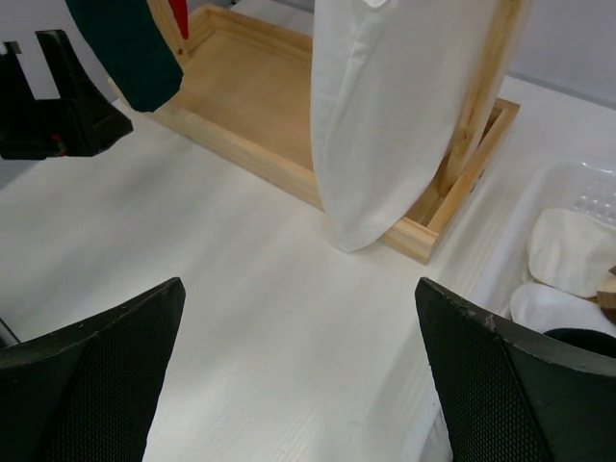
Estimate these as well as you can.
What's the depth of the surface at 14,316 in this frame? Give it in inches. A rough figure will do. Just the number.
18

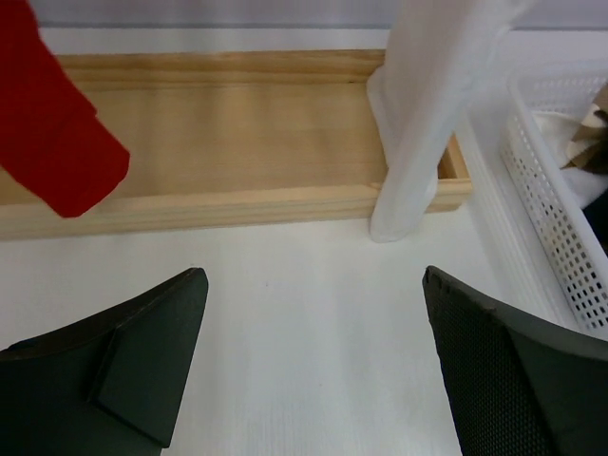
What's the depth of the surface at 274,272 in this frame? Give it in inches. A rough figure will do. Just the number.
16

